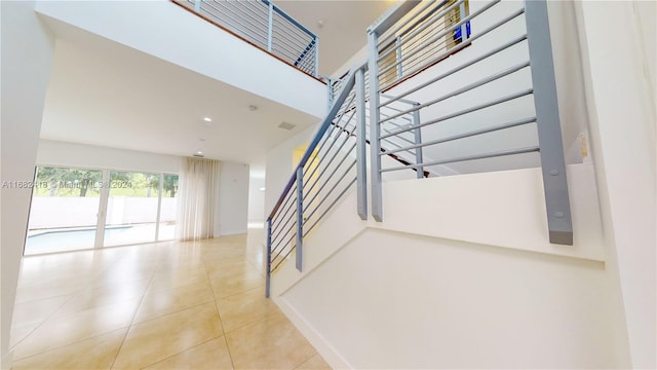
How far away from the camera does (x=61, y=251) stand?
13.3ft

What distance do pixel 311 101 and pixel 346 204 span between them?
2.27m

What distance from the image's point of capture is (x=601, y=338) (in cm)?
51

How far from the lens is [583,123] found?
1.88ft

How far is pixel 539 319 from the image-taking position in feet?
1.98

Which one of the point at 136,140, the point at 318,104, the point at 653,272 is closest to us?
the point at 653,272

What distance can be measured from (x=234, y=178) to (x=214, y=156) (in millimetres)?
1055

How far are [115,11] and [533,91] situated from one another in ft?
9.62

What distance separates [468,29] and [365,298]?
2885 millimetres

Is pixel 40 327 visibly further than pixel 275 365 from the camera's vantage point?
Yes

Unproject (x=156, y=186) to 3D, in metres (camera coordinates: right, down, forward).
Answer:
(-4.63, 0.04, 5.33)

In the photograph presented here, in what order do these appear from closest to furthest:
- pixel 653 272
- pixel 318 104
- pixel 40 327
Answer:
pixel 653 272 < pixel 40 327 < pixel 318 104

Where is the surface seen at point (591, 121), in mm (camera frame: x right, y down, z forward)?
(655, -157, 492)

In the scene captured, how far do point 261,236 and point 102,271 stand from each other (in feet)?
10.6

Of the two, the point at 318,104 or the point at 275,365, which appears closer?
the point at 275,365

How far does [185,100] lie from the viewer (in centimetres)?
254

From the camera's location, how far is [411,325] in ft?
3.13

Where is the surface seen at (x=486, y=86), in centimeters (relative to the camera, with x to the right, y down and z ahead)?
(139, -86, 174)

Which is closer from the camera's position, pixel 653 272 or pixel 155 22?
pixel 653 272

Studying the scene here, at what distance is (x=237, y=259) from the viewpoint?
375 cm

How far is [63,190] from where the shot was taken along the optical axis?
4266mm

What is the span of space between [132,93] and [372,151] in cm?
307

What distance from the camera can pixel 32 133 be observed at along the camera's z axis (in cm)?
130
